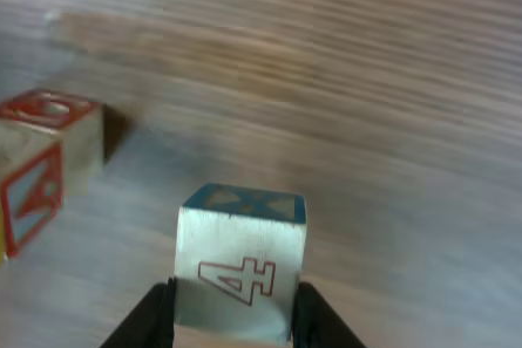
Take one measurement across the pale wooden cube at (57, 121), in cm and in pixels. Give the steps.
Real size ≈ 4.1 cm
Endpoints: (26, 91), (102, 165)
Size in the image = √((102 − 26)² + (165 − 91)²) = 106 px
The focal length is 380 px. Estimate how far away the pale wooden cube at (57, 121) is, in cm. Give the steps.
Depth = focal length × real size / size in the image = 380 × 4.1 / 106 = 14.7 cm
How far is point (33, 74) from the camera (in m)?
0.15
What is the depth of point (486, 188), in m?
0.14
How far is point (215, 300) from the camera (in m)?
0.09
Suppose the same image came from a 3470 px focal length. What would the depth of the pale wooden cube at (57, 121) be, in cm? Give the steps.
Depth = focal length × real size / size in the image = 3470 × 4.1 / 106 = 134.2 cm
